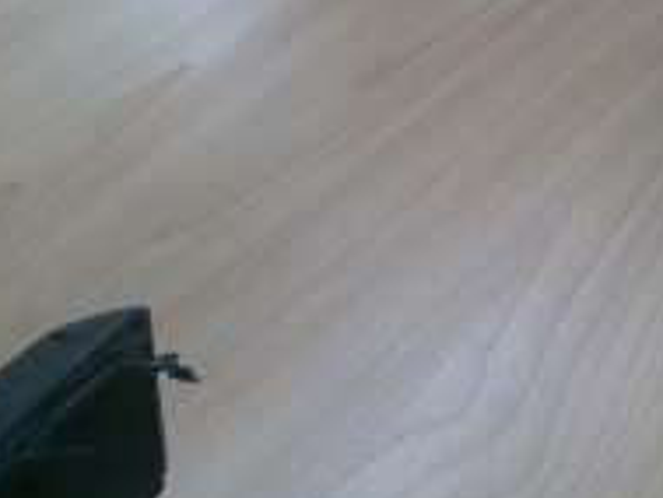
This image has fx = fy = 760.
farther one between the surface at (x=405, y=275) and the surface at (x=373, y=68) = The surface at (x=373, y=68).
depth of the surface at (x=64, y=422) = 74 mm.
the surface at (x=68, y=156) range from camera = 268 mm.
